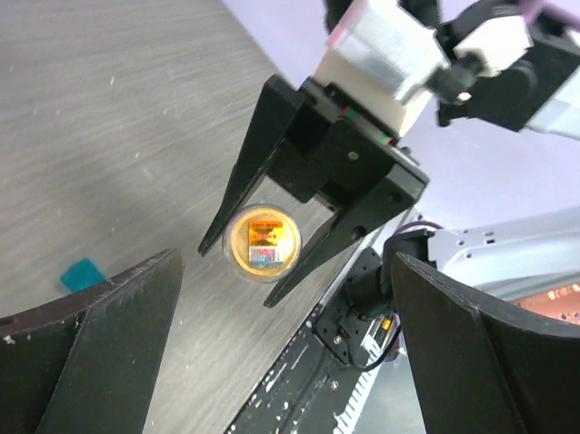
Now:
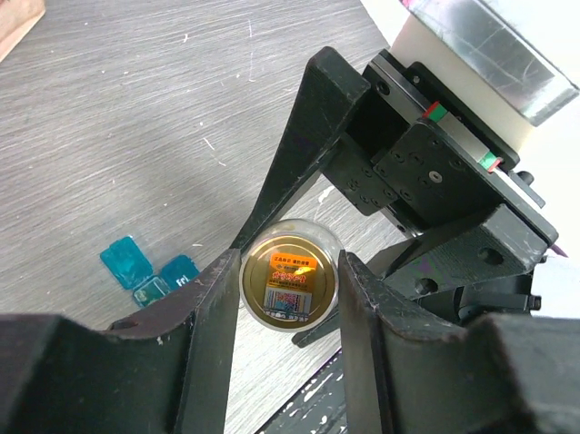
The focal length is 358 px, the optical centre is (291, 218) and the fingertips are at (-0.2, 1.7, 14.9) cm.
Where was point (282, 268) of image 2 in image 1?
[259, 230]
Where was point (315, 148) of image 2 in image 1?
[270, 145]
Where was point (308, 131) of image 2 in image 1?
[264, 132]
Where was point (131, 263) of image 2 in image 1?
[92, 282]
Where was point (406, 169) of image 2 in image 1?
[333, 154]
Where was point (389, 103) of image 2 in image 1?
[317, 110]
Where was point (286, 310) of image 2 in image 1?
[266, 261]
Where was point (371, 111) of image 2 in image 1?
[302, 118]
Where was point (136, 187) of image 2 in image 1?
[83, 216]
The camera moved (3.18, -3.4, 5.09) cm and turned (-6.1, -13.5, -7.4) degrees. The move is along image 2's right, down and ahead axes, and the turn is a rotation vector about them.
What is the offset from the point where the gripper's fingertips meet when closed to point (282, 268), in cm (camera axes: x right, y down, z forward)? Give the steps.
In image 1: (259, 230)
Lens distortion: small
Without the rotation = (259, 230) rotated by (6.1, 13.5, 7.4) degrees = (345, 193)
Shift in y = 193 - 268 = -75 px
Pixels from centre = 193 - 218 = -25 px
Depth = (focal length · move down - pixels from centre · move ahead) / shift = (358 · (-3.4) - (-25) · 5.09) / (-75) = (-1217.2 - (-127.25)) / (-75) = -1089.95 / (-75) = 14.5 cm
Right of the camera = (x - centre x) · depth / focal length = (282 - 291) · 14.5 / 358 = -0.4 cm
Down from the camera = (y - centre y) · depth / focal length = (268 - 218) · 14.5 / 358 = 2.0 cm
Offset = (right, down, depth) - fingertips = (-0.4, 2.0, 14.5) - (-0.2, 1.7, 14.9) = (-0.2, 0.3, -0.4) cm
Would closing now pinch that exact spot? yes
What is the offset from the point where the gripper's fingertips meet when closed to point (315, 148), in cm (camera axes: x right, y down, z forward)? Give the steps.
In image 1: (270, 145)
Lens distortion: small
Without the rotation = (270, 145) rotated by (6.1, 13.5, 7.4) degrees = (368, 106)
Shift in x = 368 - 315 = 53 px
Pixels from centre = 368 - 291 = 77 px
Depth = (focal length · move right - pixels from centre · move ahead) / shift = (358 · 3.18 - 77 · 5.09) / 53 = (1138.44 - 391.93) / 53 = 746.51 / 53 = 14.1 cm
Right of the camera = (x - centre x) · depth / focal length = (315 - 291) · 14.1 / 358 = 0.9 cm
Down from the camera = (y - centre y) · depth / focal length = (148 - 218) · 14.1 / 358 = -2.8 cm
Offset = (right, down, depth) - fingertips = (0.9, -2.8, 14.1) - (-0.2, 1.7, 14.9) = (1.1, -4.5, -0.8) cm
Would closing now pinch that exact spot? no
